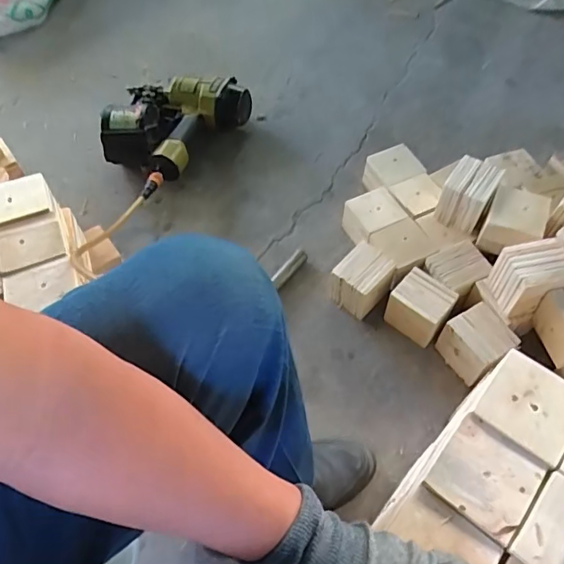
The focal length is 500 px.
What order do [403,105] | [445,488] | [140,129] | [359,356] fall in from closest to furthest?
[445,488], [359,356], [140,129], [403,105]

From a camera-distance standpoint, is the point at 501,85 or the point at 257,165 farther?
the point at 501,85

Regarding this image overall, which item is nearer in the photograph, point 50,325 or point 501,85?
point 50,325

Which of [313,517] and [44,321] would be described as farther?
[313,517]

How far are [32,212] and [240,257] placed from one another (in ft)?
1.493

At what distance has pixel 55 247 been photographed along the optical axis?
675 mm

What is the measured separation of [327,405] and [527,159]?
68.3 centimetres

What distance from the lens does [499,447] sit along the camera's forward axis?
48.8 centimetres

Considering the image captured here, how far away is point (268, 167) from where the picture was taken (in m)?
1.132

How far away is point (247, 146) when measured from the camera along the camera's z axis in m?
1.185

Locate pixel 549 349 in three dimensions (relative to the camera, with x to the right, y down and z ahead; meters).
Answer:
(0.414, 0.105, 0.766)

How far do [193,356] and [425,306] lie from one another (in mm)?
554

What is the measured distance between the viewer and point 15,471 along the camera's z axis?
27.9cm

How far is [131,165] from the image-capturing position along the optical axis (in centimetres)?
108.2

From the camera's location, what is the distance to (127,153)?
1.065m

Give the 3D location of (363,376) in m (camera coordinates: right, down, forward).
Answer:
(0.136, 0.157, 0.830)

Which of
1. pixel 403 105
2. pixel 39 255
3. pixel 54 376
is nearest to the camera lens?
pixel 54 376

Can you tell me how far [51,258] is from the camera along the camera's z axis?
2.158 feet

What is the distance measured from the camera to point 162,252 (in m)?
0.390

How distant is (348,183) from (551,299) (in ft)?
1.645

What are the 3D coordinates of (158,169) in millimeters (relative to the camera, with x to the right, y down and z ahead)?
(-256, -235, 1045)

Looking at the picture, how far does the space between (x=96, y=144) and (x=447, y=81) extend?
2.891 ft

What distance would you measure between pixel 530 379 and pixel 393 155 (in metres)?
0.631
